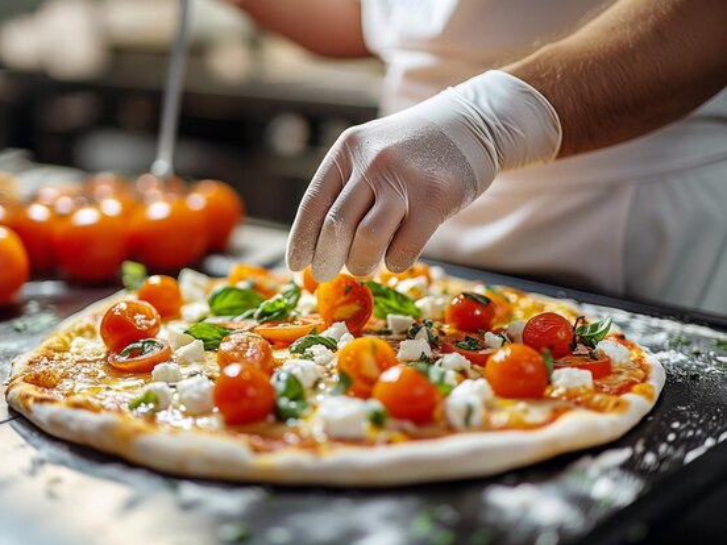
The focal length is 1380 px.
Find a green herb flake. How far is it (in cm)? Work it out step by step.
Location: (312, 342)
Endpoints: (289, 348), (336, 341)
Apparent size = √((336 - 289)² + (348 - 341)²) = 48 px
Actual size ≈ 2.4 cm
Distance from the camera = focal length × actual size / apparent size = 1380 × 2.4 / 48 = 69.0 cm
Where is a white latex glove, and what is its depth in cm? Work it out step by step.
Location: (418, 174)
Endpoints: (286, 258), (541, 95)
Apparent size = √((541 - 286)² + (258 - 95)²) = 303 px
Actual size ≈ 15.6 cm
Distance from the camera = focal length × actual size / apparent size = 1380 × 15.6 / 303 = 71.0 cm
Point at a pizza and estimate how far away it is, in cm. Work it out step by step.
Location: (333, 379)
Endpoints: (12, 374), (660, 379)
Apparent size = √((660 - 12)² + (379 - 374)²) = 648 px
Actual size ≈ 30.9 cm
Distance from the camera = focal length × actual size / apparent size = 1380 × 30.9 / 648 = 65.8 cm
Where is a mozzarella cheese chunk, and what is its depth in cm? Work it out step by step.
Location: (343, 417)
Endpoints: (315, 412), (368, 423)
Apparent size = √((368 - 315)² + (423 - 412)²) = 54 px
Actual size ≈ 2.4 cm
Distance from the camera = focal length × actual size / apparent size = 1380 × 2.4 / 54 = 61.3 cm
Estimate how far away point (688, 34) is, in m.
0.74
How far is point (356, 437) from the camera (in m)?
0.62
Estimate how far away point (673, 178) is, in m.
0.86
